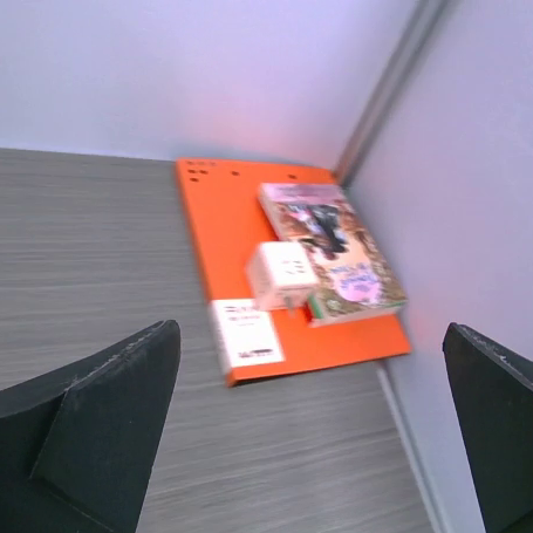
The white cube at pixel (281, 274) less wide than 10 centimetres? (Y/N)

Y.

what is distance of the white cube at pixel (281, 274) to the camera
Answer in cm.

Roughly 47.9 centimetres.

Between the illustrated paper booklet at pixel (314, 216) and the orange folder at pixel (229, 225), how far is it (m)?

Roughly 0.110 metres.

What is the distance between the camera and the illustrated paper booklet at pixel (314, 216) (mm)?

Roughly 594 millimetres.

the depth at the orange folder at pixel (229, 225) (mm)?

Roughly 562 millimetres.

